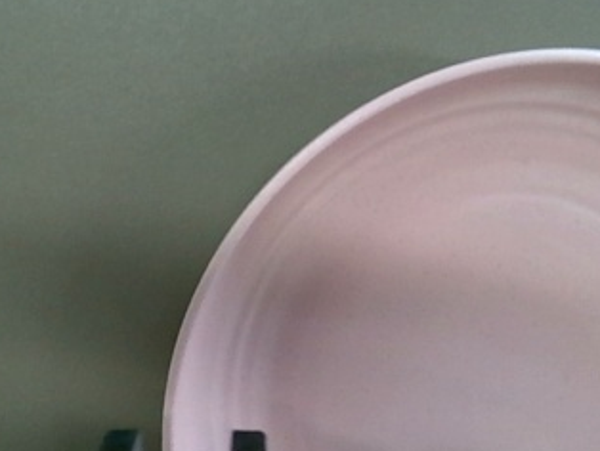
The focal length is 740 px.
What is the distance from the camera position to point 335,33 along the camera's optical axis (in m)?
0.21

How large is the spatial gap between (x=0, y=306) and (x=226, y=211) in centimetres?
7.2

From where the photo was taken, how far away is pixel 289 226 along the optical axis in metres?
0.20

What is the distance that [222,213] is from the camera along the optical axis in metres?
0.21

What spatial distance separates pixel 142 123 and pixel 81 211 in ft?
0.10

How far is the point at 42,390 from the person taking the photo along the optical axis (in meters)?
0.22

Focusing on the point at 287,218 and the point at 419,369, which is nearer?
the point at 287,218

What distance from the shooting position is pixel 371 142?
0.20 metres

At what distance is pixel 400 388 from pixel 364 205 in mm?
57

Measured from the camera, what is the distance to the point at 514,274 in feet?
0.73

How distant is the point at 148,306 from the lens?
0.22m

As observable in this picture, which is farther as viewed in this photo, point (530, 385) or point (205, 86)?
point (530, 385)

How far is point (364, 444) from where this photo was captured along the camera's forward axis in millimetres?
227

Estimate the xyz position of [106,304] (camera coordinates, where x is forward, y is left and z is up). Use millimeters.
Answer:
(215, 58, -23)

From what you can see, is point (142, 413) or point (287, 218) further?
point (142, 413)

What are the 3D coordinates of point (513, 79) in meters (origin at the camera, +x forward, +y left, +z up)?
(0.198, -0.055, 0.038)

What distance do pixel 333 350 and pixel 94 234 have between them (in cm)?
7.7

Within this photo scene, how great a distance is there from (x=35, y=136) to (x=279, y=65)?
0.07m

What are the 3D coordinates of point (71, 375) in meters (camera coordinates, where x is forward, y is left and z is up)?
(0.218, 0.069, -0.045)

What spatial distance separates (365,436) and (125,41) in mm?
136

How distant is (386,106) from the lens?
0.19 m
